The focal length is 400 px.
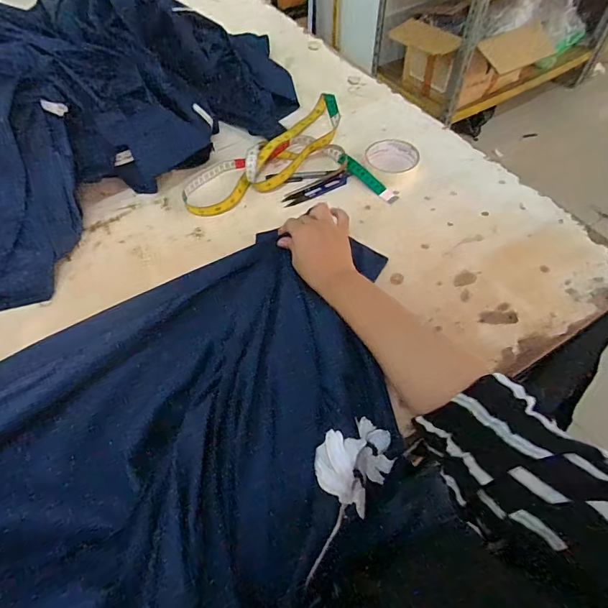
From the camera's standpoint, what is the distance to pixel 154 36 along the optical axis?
25.66 inches

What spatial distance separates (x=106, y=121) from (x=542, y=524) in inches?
26.11

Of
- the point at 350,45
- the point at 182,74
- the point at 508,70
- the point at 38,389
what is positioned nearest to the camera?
the point at 38,389

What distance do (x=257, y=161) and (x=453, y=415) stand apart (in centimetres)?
47.1

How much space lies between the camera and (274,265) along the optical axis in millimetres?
499

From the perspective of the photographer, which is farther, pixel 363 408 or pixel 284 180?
pixel 284 180

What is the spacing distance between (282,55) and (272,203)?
44.6cm

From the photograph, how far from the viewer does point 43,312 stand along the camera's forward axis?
0.508 metres

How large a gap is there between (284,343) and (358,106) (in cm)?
51.8

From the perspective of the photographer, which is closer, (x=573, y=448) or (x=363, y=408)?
(x=573, y=448)

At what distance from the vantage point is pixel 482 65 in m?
1.583

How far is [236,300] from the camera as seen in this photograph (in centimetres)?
45.3

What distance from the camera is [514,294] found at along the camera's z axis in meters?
0.495

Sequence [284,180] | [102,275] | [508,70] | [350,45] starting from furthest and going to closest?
[350,45] → [508,70] → [284,180] → [102,275]

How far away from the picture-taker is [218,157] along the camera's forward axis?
0.659 meters

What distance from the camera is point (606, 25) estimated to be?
1.960 meters

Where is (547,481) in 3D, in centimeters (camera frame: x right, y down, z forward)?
(16.4, 12.0, 27.4)

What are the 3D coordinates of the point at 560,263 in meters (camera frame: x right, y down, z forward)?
(0.324, -0.051, 0.513)

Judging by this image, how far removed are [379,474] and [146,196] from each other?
1.690ft

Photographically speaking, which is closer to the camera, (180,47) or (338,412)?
(338,412)

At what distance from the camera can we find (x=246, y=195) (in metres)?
0.606

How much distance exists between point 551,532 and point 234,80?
76.7cm

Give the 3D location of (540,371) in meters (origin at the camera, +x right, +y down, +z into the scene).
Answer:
(0.320, 0.092, 0.547)
